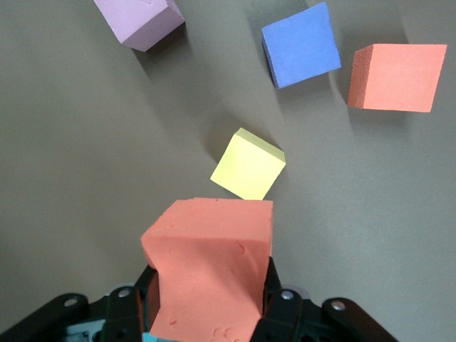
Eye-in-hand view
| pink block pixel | (139,21) |
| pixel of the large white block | not in the image |
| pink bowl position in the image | not in view |
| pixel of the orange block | (209,274) |
